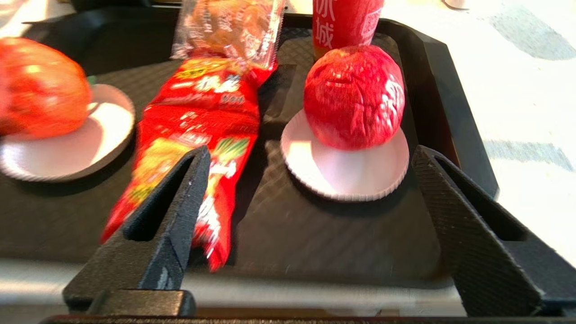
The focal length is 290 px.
Between the spot at pixel (285,60) and the spot at pixel (22,213), the one closer to the camera is the spot at pixel (22,213).
The actual distance between the saucer located at (344,173) and the bottle located at (346,23) is close to 5.2 inches.
From the viewpoint of this photo, the bottle located at (346,23) is 10.0 inches away.
Of the spot at pixel (94,108) and the red snack packet located at (198,131), the more remote from the camera is the spot at pixel (94,108).
The Euclidean distance from the spot at pixel (115,111) to the red snack packet located at (198,131) measures 4.1 inches.
